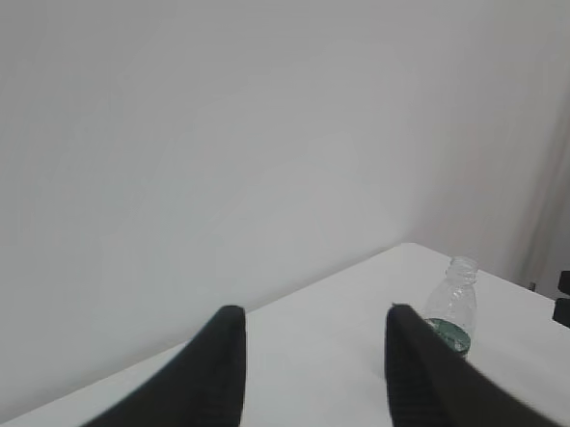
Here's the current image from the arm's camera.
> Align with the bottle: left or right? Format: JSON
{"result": "right"}
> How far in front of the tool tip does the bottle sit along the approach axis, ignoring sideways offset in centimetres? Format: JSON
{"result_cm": 33.9}
